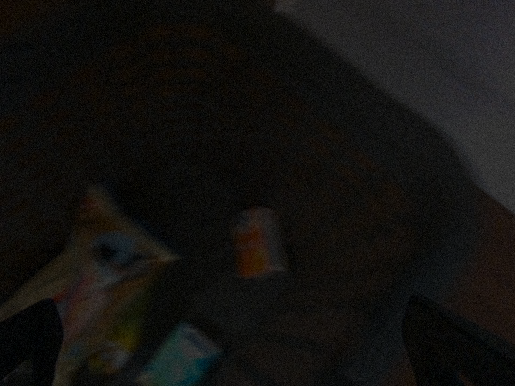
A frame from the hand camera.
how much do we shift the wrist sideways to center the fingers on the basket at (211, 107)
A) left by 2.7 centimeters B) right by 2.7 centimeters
A
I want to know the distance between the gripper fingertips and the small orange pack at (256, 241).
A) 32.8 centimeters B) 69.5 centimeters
A
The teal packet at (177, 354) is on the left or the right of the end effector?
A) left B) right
A
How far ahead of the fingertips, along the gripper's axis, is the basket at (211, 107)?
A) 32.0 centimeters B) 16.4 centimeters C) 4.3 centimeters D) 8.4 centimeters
A
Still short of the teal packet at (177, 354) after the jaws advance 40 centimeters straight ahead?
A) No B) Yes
A
